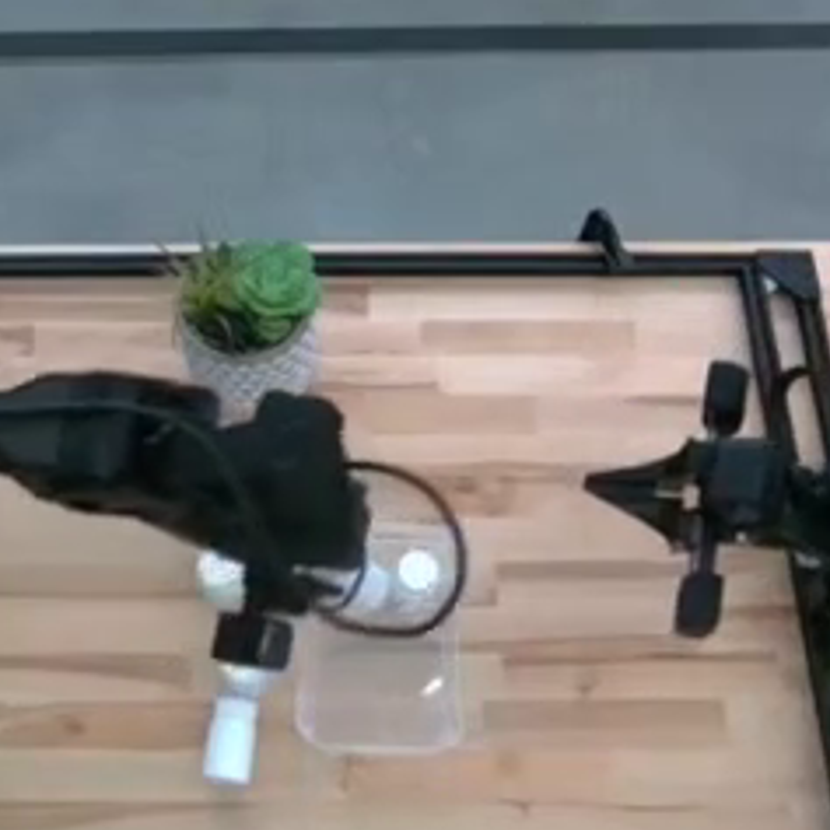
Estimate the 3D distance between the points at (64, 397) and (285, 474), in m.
0.130
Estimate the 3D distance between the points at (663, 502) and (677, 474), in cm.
2.1
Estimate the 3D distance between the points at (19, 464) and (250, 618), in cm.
19.6
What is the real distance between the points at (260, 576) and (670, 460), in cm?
29.1
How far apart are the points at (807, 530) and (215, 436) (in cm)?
39.4
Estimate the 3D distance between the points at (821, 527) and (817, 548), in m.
0.017
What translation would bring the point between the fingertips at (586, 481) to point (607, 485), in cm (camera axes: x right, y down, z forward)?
1.2, 0.2, -1.3
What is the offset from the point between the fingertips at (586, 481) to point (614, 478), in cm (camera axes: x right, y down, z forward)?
1.6, -0.3, -1.3
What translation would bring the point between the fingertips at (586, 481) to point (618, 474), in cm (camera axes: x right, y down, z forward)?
1.9, -0.6, -1.4
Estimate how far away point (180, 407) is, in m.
0.655
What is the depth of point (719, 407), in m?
0.757
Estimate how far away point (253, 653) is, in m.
0.711
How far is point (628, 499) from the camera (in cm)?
77.3
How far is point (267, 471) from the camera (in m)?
0.611
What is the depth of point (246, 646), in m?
0.717
